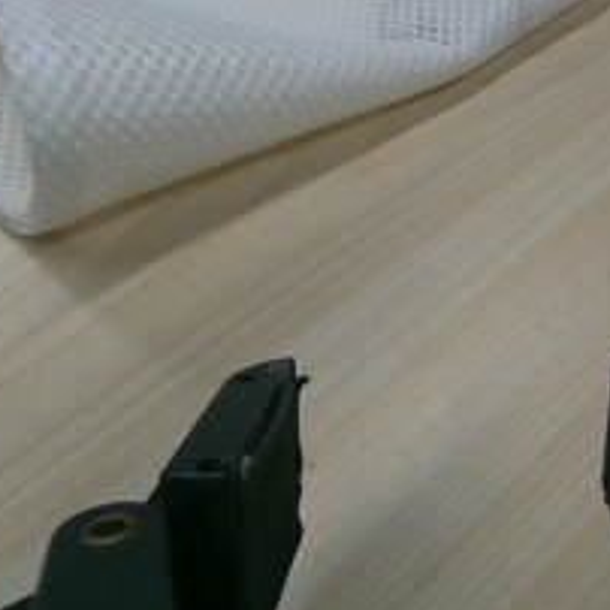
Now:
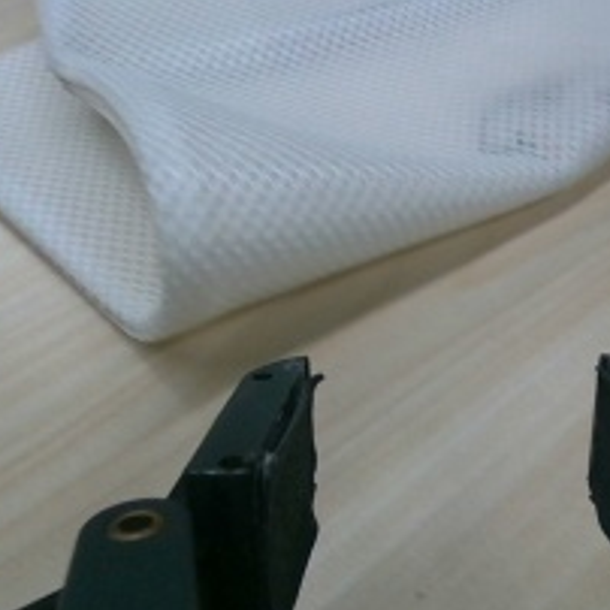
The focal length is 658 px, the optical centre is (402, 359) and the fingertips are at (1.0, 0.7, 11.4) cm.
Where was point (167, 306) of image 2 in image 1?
[40, 189]
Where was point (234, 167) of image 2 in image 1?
[100, 41]
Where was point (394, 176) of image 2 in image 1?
[278, 54]
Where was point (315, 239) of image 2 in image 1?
[195, 120]
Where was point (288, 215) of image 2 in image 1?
[163, 93]
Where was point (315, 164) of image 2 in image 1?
[192, 40]
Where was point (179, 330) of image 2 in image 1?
[63, 221]
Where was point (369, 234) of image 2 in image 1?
[256, 115]
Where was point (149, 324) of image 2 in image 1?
[28, 214]
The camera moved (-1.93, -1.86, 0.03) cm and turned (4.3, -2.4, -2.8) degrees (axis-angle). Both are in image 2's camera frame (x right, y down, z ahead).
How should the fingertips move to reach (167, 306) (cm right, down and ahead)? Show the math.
Match in image 1: (40, 189)
Lens distortion: small
Without the rotation = (40, 189) rotated by (-4.3, 2.4, 2.8) degrees = (88, 228)
Shift in x = 88 - 167 = -79 px
Pixels from centre = 88 - 402 = -314 px
Depth = (focal length * move right - pixels from centre * move ahead) / shift = (658 * (-1.93) - (-314) * 0.03) / (-79) = (-1269.94 - (-9.42)) / (-79) = -1260.52 / (-79) = 16.0 cm
Right of the camera = (x - centre x) * depth / focal length = (167 - 402) * 16.0 / 658 = -5.7 cm
Down from the camera = (y - centre y) * depth / focal length = (306 - 359) * 16.0 / 658 = -1.3 cm
From the fingertips = (right, down, depth) - fingertips = (-5.7, -1.3, 16.0) - (1.0, 0.7, 11.4) = (-6.7, -2.0, 4.6) cm
Between the fingers? no
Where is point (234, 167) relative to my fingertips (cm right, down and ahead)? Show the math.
Match in image 1: (100, 41)
Lens distortion: small
Without the rotation = (100, 41) rotated by (-4.3, 2.4, 2.8) degrees = (156, 92)
Shift in x = 156 - 234 = -78 px
Pixels from centre = 156 - 402 = -246 px
Depth = (focal length * move right - pixels from centre * move ahead) / shift = (658 * (-1.93) - (-246) * 0.03) / (-78) = (-1269.94 - (-7.38)) / (-78) = -1262.56 / (-78) = 16.2 cm
Right of the camera = (x - centre x) * depth / focal length = (234 - 402) * 16.2 / 658 = -4.1 cm
Down from the camera = (y - centre y) * depth / focal length = (167 - 359) * 16.2 / 658 = -4.7 cm
From the fingertips = (right, down, depth) - fingertips = (-4.1, -4.7, 16.2) - (1.0, 0.7, 11.4) = (-5.1, -5.4, 4.8) cm
Between the fingers? no
